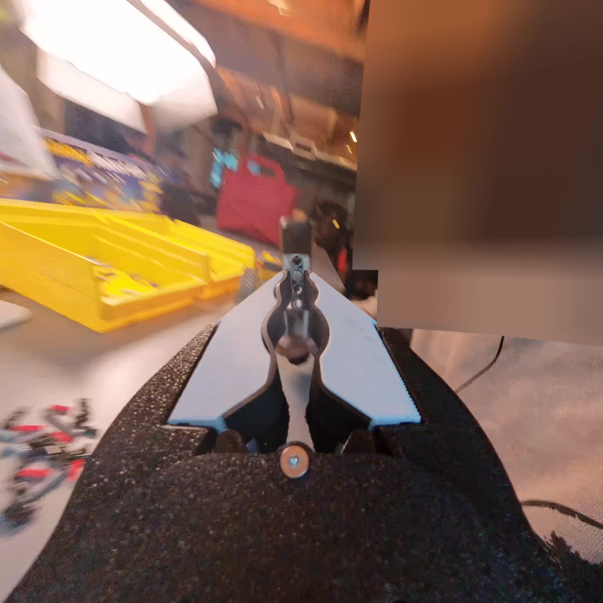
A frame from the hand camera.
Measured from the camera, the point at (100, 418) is 23.5 cm away.
